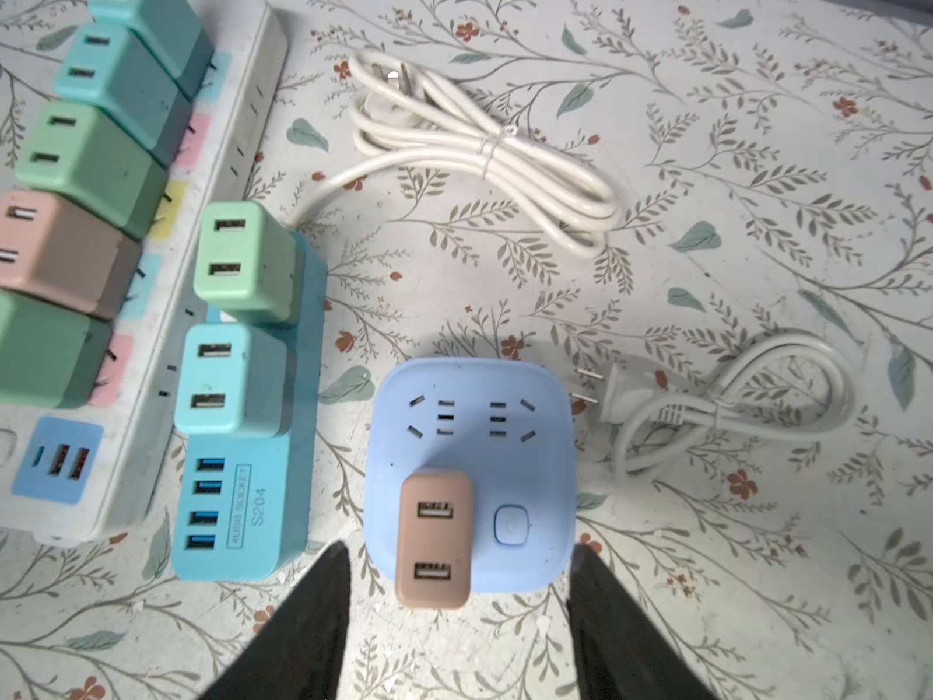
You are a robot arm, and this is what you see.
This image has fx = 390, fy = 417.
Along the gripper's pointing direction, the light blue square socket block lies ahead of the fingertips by 3.5 inches.
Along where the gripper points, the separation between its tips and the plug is 1.2 inches.
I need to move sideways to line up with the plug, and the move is 0.3 inches to the left.
